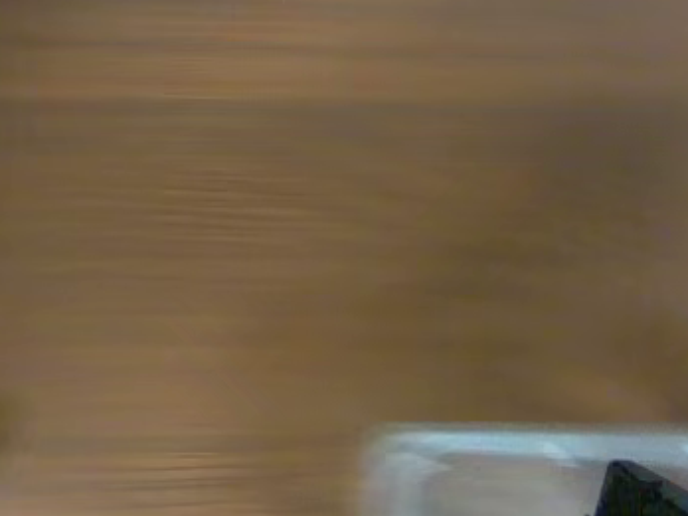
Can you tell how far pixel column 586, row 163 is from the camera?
45.4 cm
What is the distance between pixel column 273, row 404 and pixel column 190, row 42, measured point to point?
26.6 cm
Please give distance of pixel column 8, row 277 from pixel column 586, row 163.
39.7 cm
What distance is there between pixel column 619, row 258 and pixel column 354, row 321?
18.0 cm
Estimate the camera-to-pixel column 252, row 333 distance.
40.8 cm
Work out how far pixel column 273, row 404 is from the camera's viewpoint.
39.7 cm
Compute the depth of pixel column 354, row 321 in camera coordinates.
41.4 cm
